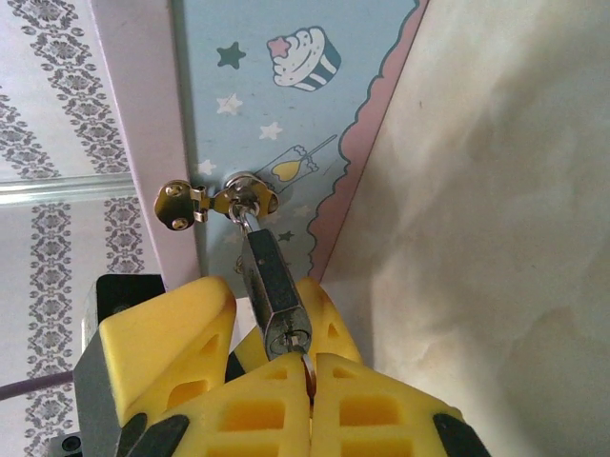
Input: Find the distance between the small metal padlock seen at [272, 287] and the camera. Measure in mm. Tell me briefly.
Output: 97 millimeters from the camera.
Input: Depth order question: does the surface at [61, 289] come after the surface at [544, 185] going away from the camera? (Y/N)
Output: Y.
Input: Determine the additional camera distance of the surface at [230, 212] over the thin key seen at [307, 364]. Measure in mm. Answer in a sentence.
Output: It's 35 millimeters farther away.
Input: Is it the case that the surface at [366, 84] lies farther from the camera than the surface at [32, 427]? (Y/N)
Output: N.
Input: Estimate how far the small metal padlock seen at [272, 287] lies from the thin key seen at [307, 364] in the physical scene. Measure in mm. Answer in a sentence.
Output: My estimate is 22 millimeters.
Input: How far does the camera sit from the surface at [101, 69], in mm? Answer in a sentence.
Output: It's 551 millimeters away.
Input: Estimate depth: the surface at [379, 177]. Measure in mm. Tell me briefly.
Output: Somewhere near 123 millimeters.
